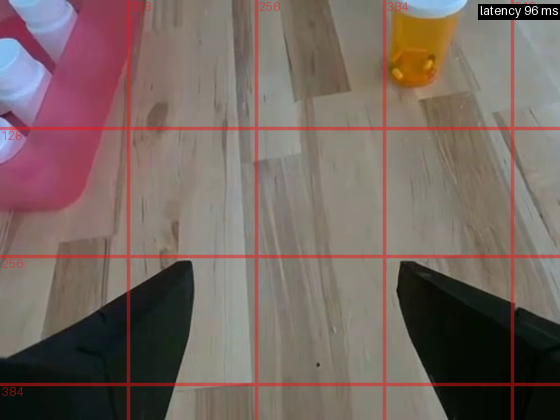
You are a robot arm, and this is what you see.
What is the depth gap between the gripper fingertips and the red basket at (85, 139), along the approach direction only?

18.9 centimetres

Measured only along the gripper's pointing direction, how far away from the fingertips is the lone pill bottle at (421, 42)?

17.1 centimetres

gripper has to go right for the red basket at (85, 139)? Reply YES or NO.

NO

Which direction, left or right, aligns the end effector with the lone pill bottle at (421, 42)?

right

